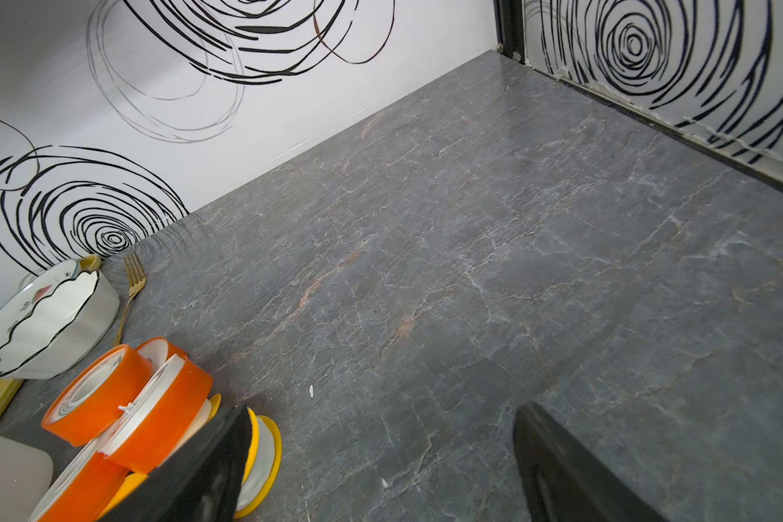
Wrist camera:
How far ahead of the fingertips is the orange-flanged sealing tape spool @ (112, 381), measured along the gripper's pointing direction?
11.0 centimetres
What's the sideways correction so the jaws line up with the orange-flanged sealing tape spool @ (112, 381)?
left 21.3 centimetres
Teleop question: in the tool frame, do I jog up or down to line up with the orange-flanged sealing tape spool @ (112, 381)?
down
